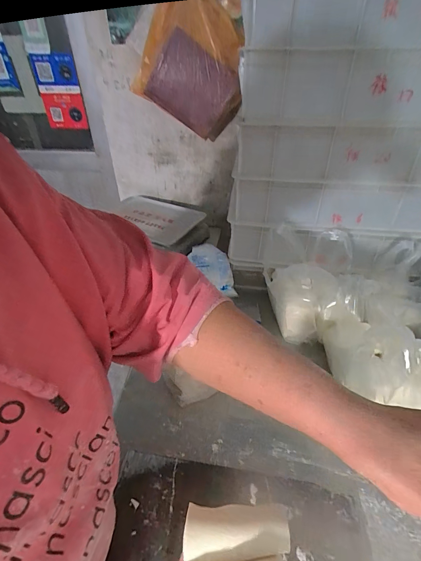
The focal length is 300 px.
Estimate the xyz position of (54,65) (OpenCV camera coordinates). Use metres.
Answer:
(-0.542, -0.746, 1.052)

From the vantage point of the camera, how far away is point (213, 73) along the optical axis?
804mm

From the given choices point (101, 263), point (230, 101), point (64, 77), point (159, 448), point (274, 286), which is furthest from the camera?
point (64, 77)

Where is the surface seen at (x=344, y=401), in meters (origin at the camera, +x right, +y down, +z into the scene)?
(0.094, 0.085, 0.213)

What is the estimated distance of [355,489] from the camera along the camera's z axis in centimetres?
47.4

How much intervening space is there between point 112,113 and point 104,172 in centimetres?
28.8

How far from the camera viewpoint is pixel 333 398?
0.702 ft

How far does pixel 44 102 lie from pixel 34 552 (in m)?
1.359

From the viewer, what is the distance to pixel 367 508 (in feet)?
1.519

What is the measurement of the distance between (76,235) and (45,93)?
1.198 meters

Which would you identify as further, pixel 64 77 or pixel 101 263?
pixel 64 77

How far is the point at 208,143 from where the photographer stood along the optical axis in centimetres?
102.3

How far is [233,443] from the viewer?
538mm

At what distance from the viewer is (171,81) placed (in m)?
0.857

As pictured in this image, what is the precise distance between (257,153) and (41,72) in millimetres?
902

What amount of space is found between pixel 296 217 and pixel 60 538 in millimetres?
687

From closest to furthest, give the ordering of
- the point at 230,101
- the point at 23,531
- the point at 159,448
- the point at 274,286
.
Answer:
the point at 23,531 < the point at 159,448 < the point at 274,286 < the point at 230,101

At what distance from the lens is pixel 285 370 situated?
23.3 centimetres

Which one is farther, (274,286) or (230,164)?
(230,164)

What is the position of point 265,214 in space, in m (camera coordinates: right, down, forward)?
(0.137, -0.164, 0.750)

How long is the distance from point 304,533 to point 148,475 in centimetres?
23.9

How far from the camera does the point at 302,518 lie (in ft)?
1.439

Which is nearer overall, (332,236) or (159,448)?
(159,448)
